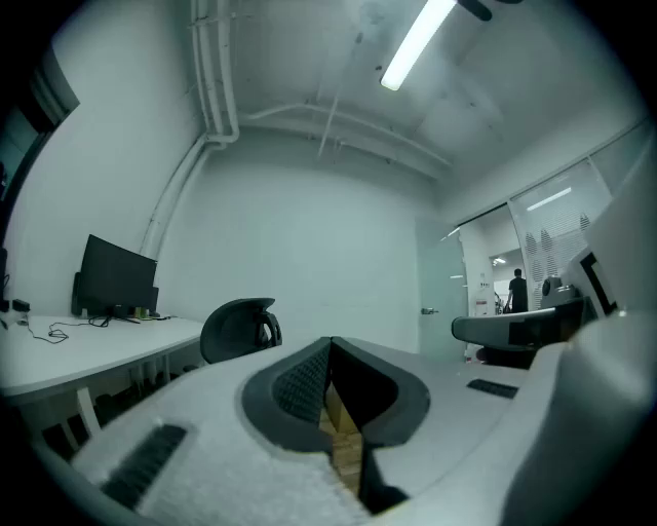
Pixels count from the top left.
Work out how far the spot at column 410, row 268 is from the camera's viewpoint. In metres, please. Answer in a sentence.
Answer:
Along the camera's viewing axis, the spot at column 410, row 268 is 2.134 metres out.
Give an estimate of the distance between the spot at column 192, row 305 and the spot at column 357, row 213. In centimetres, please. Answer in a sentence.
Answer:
The direct distance between the spot at column 192, row 305 and the spot at column 357, row 213 works out to 230.2 centimetres.
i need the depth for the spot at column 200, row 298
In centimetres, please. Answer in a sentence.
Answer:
The spot at column 200, row 298 is at a depth of 133.0 centimetres.
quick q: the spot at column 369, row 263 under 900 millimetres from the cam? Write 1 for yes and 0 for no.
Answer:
0
